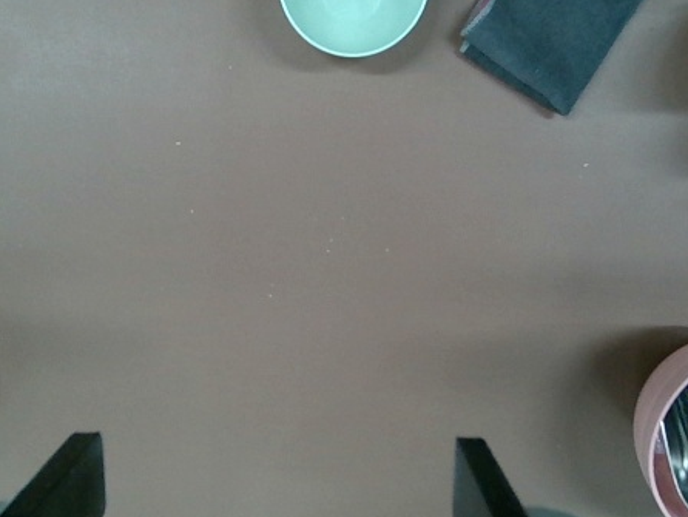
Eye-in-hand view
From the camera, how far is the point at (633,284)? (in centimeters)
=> 56.2 cm
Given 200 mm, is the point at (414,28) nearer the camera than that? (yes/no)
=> No
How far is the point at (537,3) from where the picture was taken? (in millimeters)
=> 491 mm
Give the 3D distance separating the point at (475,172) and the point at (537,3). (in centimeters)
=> 14.8 cm
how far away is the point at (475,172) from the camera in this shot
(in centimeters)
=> 53.9 cm
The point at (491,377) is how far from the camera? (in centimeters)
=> 58.0 cm
